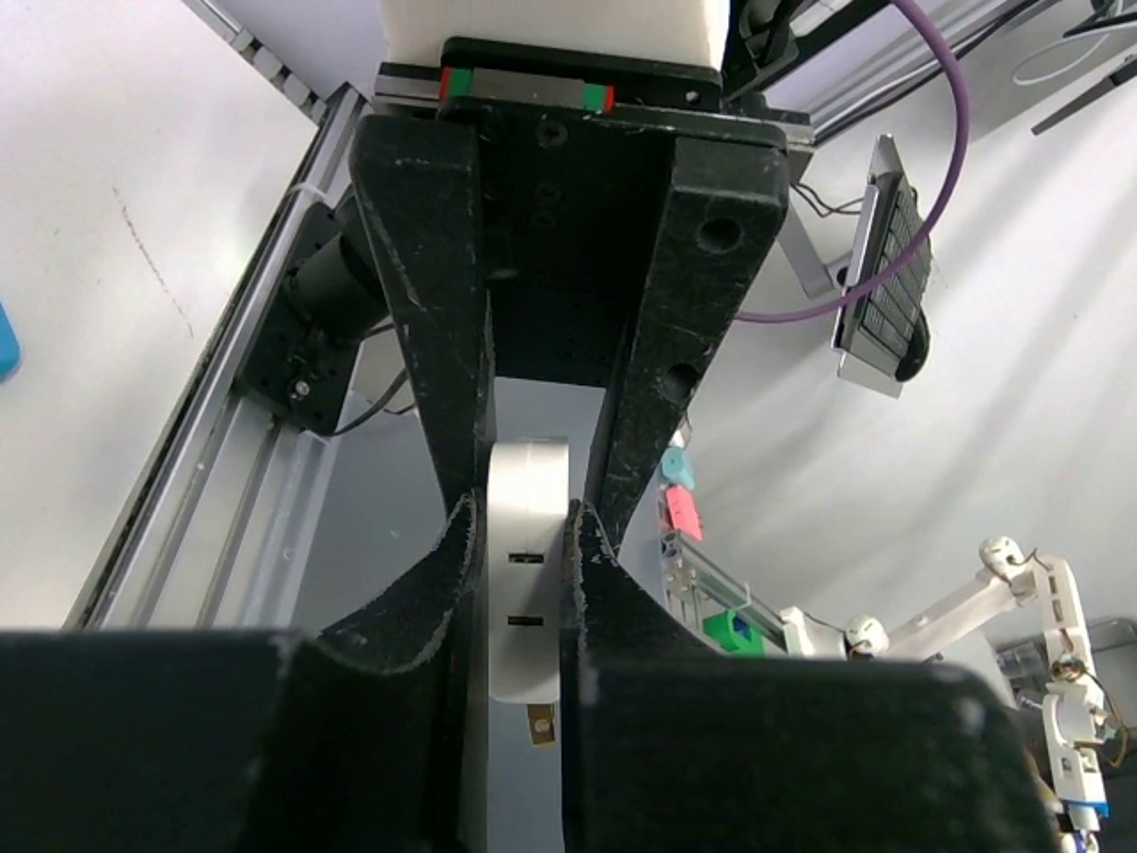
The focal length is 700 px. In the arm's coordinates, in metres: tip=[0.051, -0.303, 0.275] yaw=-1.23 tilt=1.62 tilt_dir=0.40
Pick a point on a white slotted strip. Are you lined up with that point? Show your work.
White slotted strip: at (530, 509)
Spot straight below the gripper: (36, 768)
Gap right in the picture ≈ -0.011 m (measured parallel to the ground, though from here the point appears right of the landing spot)
Gap up in the picture ≈ -0.010 m (measured parallel to the ground, though from here the point appears above the landing spot)
Picture right, in the arm's axes = (cos(yaw), sin(yaw)) = (cos(-1.23), sin(-1.23)) = (0.334, -0.942)
Picture up, in the arm's axes = (-sin(yaw), cos(yaw)) = (0.942, 0.334)
Move = gap right × picture right + gap up × picture up = -0.011 × (0.334, -0.942) + (-0.010) × (0.942, 0.334) = (-0.013, 0.007) m
New position = tip + move = (0.051, -0.303) + (-0.013, 0.007) = (0.038, -0.296) m
Distance to move = √((-0.013)² + 0.007²) = 0.015 m
Lined up (within 0.02 m)? 0.015 < 0.02, so yes
